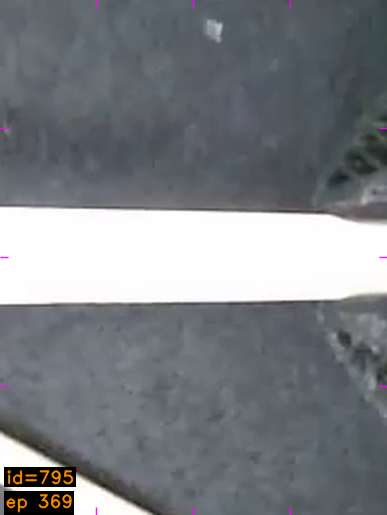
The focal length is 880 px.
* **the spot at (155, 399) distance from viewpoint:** 6.1 in.
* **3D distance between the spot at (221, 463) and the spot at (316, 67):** 2.9 in.
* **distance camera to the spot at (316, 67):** 6.3 in.
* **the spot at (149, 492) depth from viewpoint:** 6.1 in.
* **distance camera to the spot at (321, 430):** 6.3 in.
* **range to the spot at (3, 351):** 6.0 in.
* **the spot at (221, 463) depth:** 6.2 in.
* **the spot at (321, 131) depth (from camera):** 6.3 in.
